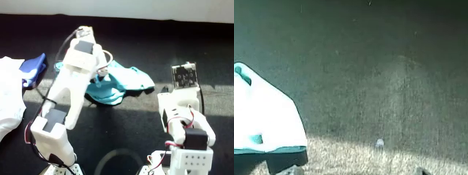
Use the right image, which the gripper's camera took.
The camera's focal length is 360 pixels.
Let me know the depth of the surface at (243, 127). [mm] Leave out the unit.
292
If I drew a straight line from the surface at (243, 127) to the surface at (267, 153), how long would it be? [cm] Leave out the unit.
3.0
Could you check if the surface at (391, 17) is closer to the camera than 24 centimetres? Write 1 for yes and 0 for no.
0
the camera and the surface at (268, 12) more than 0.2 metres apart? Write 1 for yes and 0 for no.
1
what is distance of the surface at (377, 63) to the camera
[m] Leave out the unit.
0.382
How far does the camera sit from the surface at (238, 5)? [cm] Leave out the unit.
38.2
